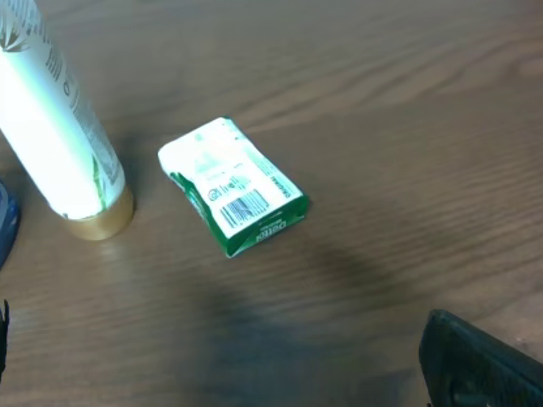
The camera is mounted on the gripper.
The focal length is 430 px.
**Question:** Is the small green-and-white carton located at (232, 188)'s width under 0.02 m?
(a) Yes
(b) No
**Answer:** b

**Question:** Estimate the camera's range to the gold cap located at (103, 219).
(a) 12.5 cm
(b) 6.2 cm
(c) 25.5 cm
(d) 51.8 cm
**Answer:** c

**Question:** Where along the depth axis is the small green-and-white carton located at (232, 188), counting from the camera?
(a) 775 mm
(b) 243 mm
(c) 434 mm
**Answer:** b

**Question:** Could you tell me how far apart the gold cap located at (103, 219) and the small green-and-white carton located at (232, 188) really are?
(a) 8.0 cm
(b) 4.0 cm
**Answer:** a

